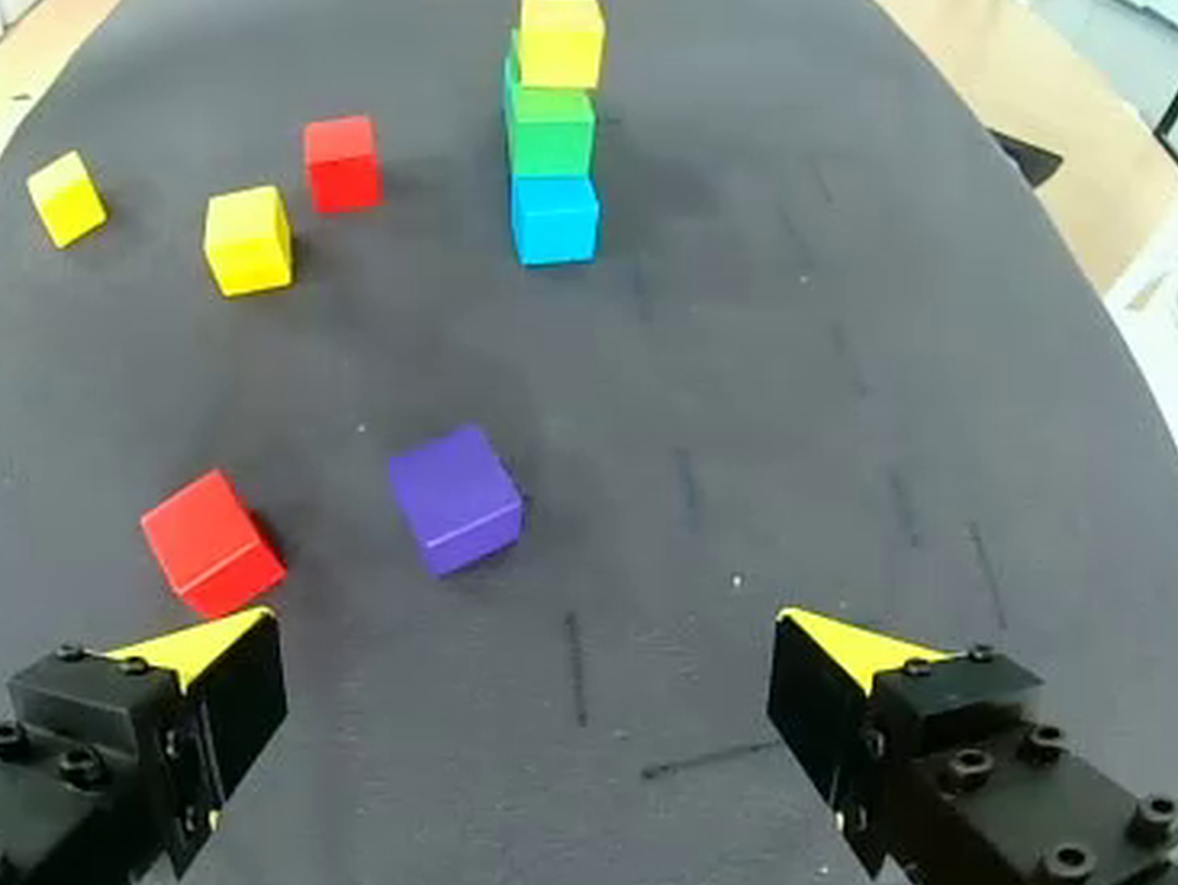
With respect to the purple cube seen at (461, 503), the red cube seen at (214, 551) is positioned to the left in the frame.
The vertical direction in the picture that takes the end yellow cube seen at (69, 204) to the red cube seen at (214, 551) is down.
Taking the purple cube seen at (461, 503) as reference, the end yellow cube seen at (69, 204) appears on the left side in the photo.
